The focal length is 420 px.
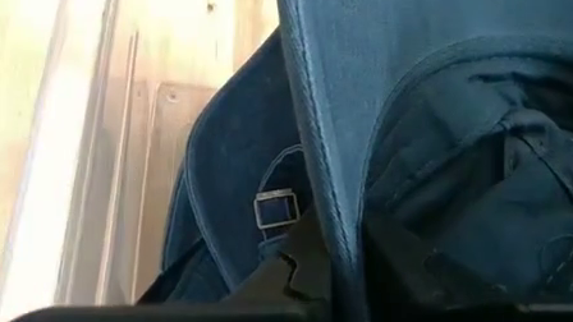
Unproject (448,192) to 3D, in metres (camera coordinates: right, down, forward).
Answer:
(0.054, 0.010, 0.136)

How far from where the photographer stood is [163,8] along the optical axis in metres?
0.275

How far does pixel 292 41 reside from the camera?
83 mm

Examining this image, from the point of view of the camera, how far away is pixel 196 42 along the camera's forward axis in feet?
0.897

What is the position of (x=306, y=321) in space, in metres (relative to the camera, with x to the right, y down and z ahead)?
(0.002, 0.013, 0.035)

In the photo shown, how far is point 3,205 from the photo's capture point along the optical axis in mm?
208

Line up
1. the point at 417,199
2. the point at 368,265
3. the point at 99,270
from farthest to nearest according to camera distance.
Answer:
the point at 99,270, the point at 417,199, the point at 368,265

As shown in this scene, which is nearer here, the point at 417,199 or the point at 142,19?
the point at 417,199

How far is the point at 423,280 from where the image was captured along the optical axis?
0.064 metres

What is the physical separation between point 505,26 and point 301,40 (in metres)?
0.101

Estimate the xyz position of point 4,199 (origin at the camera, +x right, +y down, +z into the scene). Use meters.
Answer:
(-0.138, 0.019, 0.209)

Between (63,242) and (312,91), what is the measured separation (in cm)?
18.2

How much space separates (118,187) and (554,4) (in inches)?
8.65

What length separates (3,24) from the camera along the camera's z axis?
23.7 centimetres

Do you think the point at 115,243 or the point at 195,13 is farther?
the point at 195,13

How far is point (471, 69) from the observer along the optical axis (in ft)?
0.466

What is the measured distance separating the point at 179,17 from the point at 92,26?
0.176ft

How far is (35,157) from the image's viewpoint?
22.0 cm

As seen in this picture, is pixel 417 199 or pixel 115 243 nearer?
pixel 417 199

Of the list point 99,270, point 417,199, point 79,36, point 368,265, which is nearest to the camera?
point 368,265

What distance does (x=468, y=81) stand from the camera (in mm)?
142

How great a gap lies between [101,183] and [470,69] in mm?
189

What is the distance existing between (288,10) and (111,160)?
0.588ft
